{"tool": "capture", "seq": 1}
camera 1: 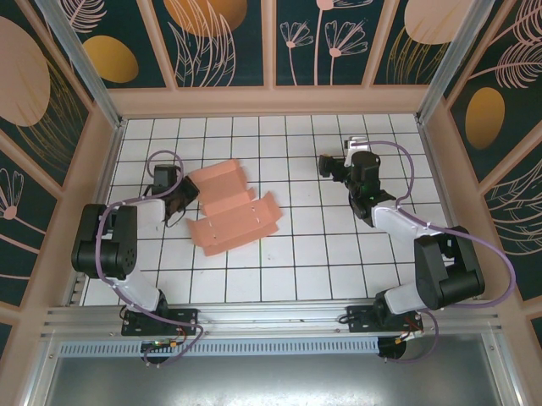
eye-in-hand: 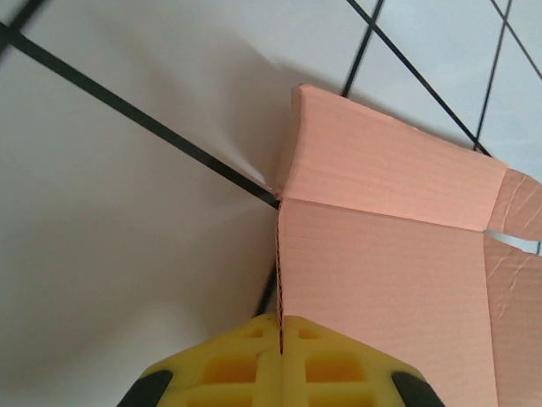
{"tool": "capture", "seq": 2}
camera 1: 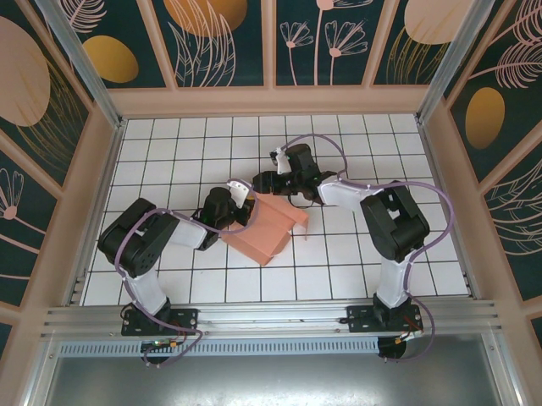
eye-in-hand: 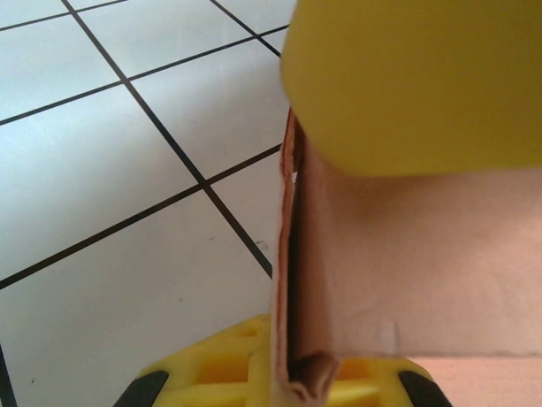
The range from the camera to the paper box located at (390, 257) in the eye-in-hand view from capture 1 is 15 cm.
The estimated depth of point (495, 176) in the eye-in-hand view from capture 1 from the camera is 19 cm.
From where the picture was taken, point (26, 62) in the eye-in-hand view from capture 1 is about 9 cm away.
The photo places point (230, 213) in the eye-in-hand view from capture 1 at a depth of 12 cm.
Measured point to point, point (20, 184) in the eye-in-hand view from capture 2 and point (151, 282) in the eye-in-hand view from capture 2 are 9 cm apart.
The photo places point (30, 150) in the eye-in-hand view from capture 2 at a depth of 18 cm.
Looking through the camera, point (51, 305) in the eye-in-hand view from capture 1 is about 9 cm away.
